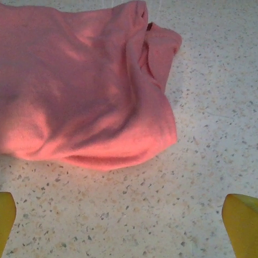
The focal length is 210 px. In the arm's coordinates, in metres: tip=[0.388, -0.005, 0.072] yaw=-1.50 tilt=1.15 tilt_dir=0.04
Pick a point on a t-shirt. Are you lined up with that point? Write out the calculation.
T-shirt: pixel (50, 91)
Where the gripper would land if lowered straight down: (112, 236)
Error right in the image ≈ -0.056 m
Error up in the image ≈ 0.102 m
Image right, in the arm's axes = (cos(yaw), sin(yaw)) = (cos(-1.50), sin(-1.50)) = (0.071, -0.997)
Image up, in the arm's axes = (-sin(yaw), cos(yaw)) = (0.997, 0.071)
Move = error right × image right + error up × image up = -0.056 × (0.071, -0.997) + 0.102 × (0.997, 0.071) = (0.098, 0.063) m
Target = tip + move = (0.388, -0.005) + (0.098, 0.063) = (0.486, 0.058) m
Distance to move = √(0.098² + 0.063²) = 0.117 m
Lined up (within 0.02 m)? 0.117 ≥ 0.02, so no
